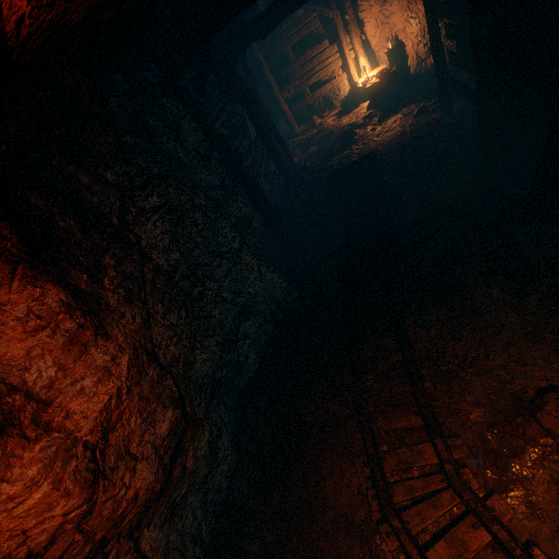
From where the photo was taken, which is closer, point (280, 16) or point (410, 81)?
point (280, 16)

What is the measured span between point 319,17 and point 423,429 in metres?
13.3

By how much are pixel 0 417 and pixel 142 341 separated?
1376mm

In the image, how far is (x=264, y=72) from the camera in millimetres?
11055

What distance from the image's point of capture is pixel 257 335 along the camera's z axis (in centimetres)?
521

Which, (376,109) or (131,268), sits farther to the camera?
(376,109)

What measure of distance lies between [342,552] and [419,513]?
0.95 meters

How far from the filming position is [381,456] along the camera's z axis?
316 centimetres

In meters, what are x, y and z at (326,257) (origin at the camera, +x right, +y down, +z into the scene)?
(1.03, -0.49, 6.19)

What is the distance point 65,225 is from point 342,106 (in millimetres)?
11973

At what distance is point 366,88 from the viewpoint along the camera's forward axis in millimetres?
10086

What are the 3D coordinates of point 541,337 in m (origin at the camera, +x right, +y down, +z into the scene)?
(2.86, 0.64, 3.06)

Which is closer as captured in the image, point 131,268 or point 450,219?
point 131,268

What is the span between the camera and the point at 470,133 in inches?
244

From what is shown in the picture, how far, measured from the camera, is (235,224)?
5.87 m

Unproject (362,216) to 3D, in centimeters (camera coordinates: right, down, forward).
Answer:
(187, -142, 627)

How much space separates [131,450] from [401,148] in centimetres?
797

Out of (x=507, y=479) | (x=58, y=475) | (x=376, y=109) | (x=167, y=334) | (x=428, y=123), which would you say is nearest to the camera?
(x=58, y=475)

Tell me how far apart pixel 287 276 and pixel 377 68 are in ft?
31.4

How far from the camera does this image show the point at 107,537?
7.82ft

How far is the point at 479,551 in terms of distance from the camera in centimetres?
246

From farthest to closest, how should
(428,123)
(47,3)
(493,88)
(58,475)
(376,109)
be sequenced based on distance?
(376,109) > (428,123) > (493,88) > (58,475) > (47,3)

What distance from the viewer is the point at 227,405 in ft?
15.1
